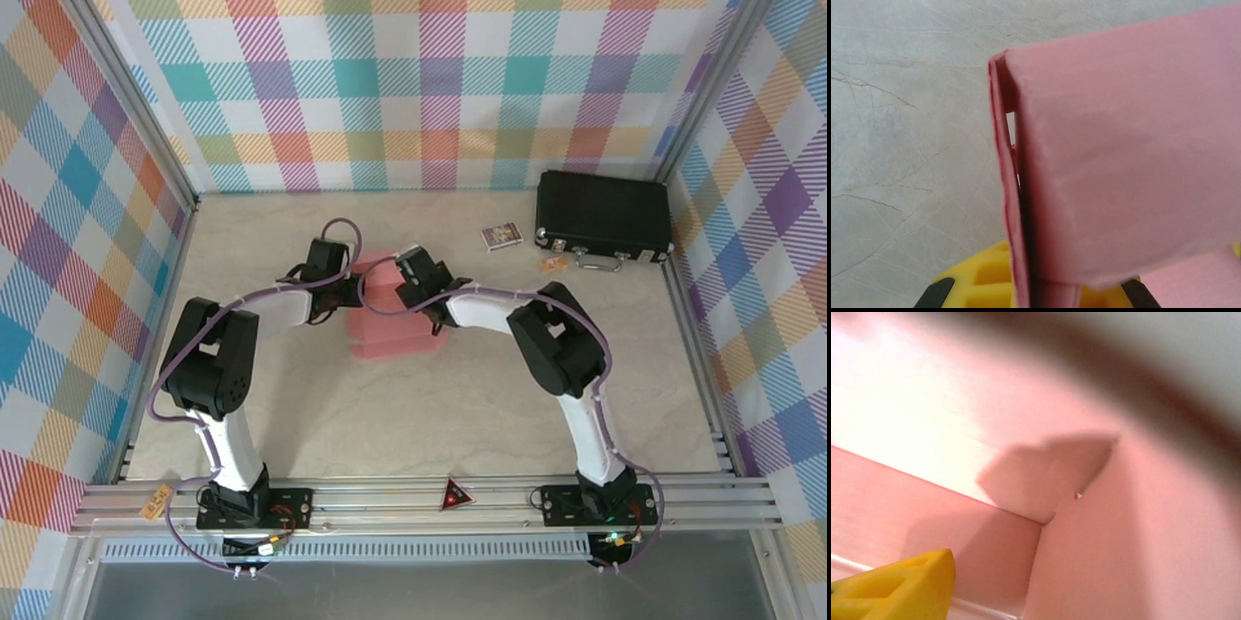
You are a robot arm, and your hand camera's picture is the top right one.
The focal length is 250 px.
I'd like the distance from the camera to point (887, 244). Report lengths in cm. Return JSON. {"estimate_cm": 12.0}
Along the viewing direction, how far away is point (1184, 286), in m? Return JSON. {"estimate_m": 0.139}
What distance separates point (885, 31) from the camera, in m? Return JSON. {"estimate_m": 0.144}
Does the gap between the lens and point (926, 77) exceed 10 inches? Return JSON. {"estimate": false}
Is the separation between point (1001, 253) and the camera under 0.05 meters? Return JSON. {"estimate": false}
